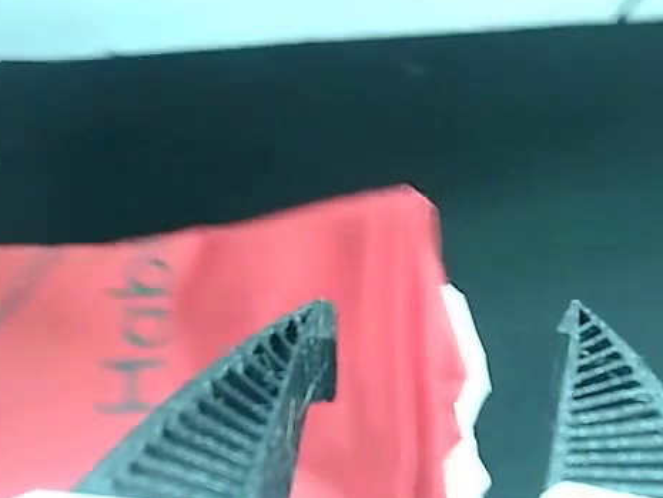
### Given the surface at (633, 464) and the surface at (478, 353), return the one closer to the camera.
the surface at (633, 464)

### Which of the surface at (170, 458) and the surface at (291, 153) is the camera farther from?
the surface at (291, 153)

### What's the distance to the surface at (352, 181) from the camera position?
31.7 centimeters

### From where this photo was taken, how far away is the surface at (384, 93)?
34.7 centimeters

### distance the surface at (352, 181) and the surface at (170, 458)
23.6 centimeters

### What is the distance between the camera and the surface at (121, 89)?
32.3 centimeters

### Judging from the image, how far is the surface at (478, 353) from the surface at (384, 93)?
15.0 centimeters

